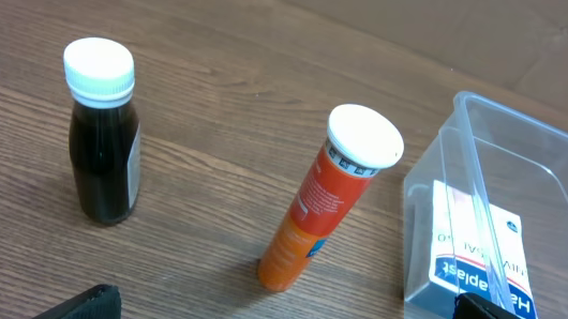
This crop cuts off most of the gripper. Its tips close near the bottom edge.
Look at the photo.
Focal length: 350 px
Tell me how much farther the gripper must advance to line up with the container seen at 531,171. Reply in plain English.
22.3 cm forward.
After going 4 cm forward, am I still short of the bottle seen at 96,58? Return a boolean.
true
left/right + up/down from the tool axis to the bottle seen at 96,58
Reply in plain English.
8.6 cm to the left and 5.4 cm up, roughly.
The container seen at 531,171: left or right of the hand? Reply in plain English.
The container seen at 531,171? right.
